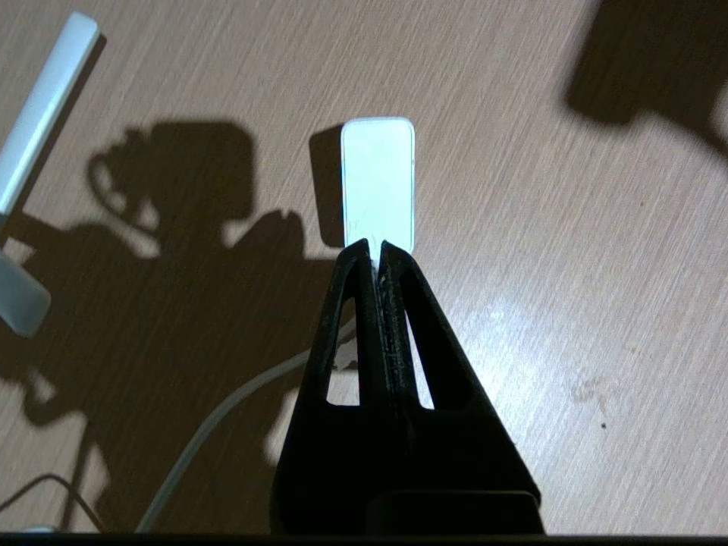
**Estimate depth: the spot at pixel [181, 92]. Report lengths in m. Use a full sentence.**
From the lens, the spot at pixel [181, 92] is about 0.24 m away.

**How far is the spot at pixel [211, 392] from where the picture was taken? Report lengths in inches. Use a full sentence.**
Along the camera's viewing axis, the spot at pixel [211, 392] is 9 in out.

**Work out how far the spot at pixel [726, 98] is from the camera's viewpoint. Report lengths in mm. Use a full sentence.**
In camera coordinates, the spot at pixel [726, 98] has a depth of 237 mm.

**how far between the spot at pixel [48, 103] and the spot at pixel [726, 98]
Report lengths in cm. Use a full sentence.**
Between the spot at pixel [48, 103] and the spot at pixel [726, 98], the distance is 31 cm.

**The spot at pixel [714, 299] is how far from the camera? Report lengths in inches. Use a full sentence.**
From where the picture was taken, the spot at pixel [714, 299] is about 9 in away.

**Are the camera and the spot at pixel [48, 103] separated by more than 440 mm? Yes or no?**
no

